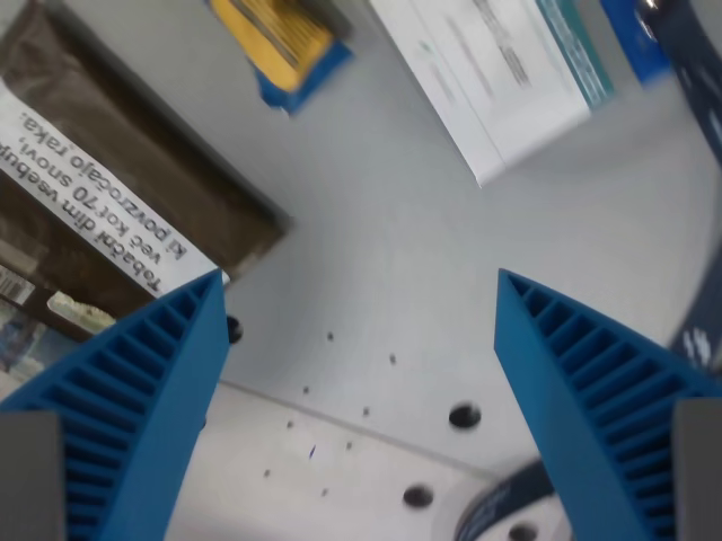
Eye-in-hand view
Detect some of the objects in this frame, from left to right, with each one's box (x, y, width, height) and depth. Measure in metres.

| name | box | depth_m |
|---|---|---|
| brown tobacco pouch | [0, 1, 282, 321] | 0.324 |
| yellow and blue packet | [205, 0, 147, 114] | 0.273 |
| white cardboard box | [371, 0, 240, 185] | 0.305 |
| dark blue lanyard | [640, 0, 82, 166] | 0.293 |

